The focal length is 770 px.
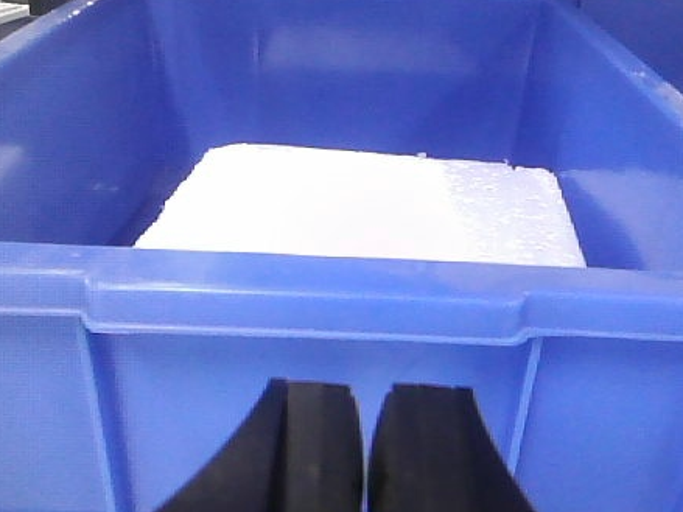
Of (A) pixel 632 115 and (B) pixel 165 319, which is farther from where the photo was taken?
(A) pixel 632 115

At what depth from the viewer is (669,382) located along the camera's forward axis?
0.818ft

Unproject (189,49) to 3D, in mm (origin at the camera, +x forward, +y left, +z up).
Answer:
(651, 128, 174)

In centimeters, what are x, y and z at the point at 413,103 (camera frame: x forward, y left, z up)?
(65.9, -6.1, 13.1)

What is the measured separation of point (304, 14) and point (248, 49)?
0.055m

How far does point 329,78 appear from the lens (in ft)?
2.146

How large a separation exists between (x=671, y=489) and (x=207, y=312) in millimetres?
182

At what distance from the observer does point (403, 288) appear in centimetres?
20.9

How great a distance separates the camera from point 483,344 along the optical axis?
23.4cm

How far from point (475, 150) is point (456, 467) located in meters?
0.605

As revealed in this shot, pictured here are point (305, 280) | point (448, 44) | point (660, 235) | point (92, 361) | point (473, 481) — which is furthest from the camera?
point (448, 44)

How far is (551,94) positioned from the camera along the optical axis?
1.857 feet

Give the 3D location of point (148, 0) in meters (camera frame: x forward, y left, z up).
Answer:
(0.638, 0.158, 0.209)

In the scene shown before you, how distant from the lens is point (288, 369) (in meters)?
0.244

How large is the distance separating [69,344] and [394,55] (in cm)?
46.8

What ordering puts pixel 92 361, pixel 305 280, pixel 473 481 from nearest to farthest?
pixel 473 481 → pixel 305 280 → pixel 92 361

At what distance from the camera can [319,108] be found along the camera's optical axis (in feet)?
2.181

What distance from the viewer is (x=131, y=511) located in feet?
0.911

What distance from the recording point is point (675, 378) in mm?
249

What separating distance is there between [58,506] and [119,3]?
40.1cm

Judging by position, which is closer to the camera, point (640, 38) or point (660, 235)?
point (660, 235)

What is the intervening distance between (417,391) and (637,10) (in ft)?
2.064

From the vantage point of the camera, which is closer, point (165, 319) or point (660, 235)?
point (165, 319)
